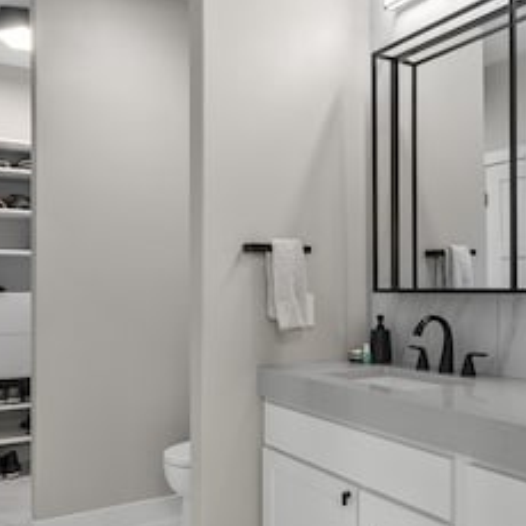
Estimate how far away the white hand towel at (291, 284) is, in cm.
250.6
